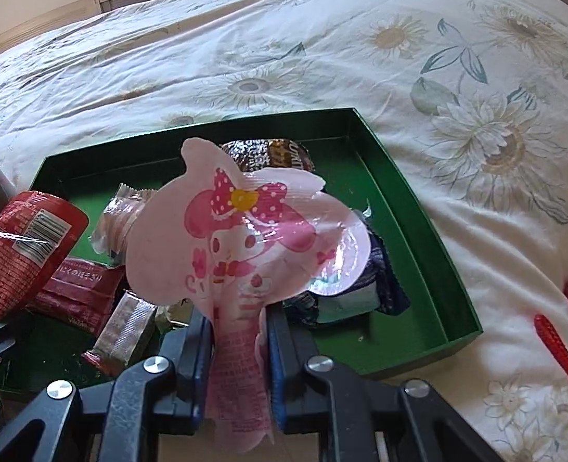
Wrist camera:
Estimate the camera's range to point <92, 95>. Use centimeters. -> About 38.8 centimeters
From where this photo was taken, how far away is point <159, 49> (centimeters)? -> About 49.4 centimeters
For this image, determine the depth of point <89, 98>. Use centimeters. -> About 38.4 centimeters
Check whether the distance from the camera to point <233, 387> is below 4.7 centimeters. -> No
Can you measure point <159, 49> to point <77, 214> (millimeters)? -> About 488 millimeters
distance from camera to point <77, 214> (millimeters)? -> About 150 millimeters
